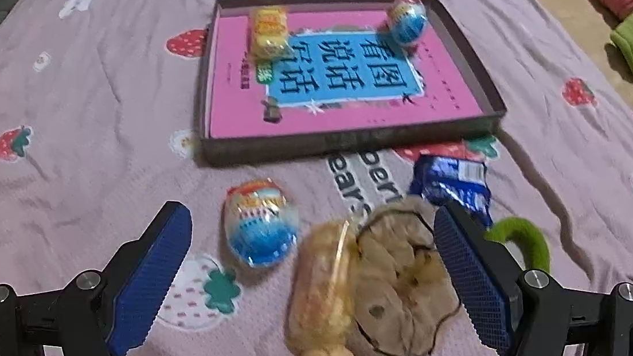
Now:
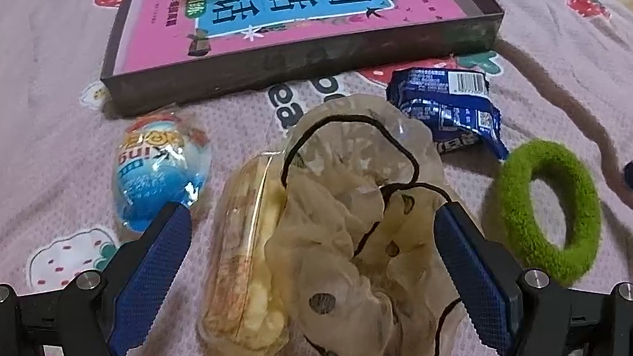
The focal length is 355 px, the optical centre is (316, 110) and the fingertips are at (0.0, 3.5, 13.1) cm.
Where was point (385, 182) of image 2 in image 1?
[415, 243]
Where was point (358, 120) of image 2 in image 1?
[407, 212]
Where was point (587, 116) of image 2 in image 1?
[555, 198]
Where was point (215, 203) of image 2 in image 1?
[293, 243]
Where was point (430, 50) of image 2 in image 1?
[447, 135]
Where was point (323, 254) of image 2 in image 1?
[377, 283]
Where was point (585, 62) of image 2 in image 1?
[565, 150]
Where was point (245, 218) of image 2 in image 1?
[331, 259]
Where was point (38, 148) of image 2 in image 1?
[134, 185]
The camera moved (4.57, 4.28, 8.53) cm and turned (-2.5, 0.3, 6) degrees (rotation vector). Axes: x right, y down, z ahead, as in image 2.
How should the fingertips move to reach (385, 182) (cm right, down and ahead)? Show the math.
Same point in image 1: (415, 243)
Lens distortion: too large to triangulate
Depth by eye ~ 12.7 cm
Right of the camera = (x - centre x) * depth / focal length = (385 - 316) * 12.7 / 355 = 2.5 cm
Down from the camera = (y - centre y) * depth / focal length = (182 - 110) * 12.7 / 355 = 2.6 cm
Offset = (right, down, depth) - fingertips = (2.5, 2.6, 12.7) - (0.0, 3.5, 13.1) = (2.5, -0.9, -0.4) cm
Between the fingers? maybe
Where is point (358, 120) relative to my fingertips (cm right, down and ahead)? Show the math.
Same point in image 1: (407, 212)
Lens distortion: too large to triangulate
Depth by eye ~ 12.3 cm
Right of the camera = (x - centre x) * depth / focal length = (358 - 316) * 12.3 / 355 = 1.5 cm
Down from the camera = (y - centre y) * depth / focal length = (120 - 110) * 12.3 / 355 = 0.3 cm
Offset = (right, down, depth) - fingertips = (1.5, 0.3, 12.3) - (0.0, 3.5, 13.1) = (1.5, -3.2, -0.8) cm
Between the fingers? no
